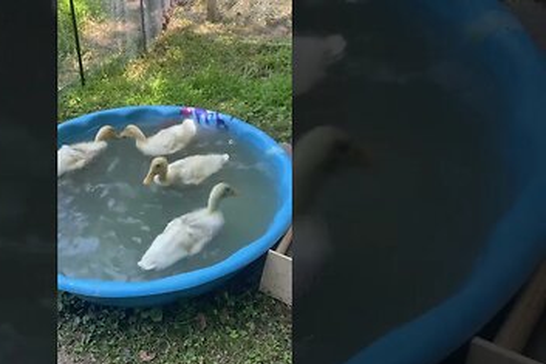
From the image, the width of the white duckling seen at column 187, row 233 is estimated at 0.14 metres.
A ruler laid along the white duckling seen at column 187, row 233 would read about 0.42 metres.
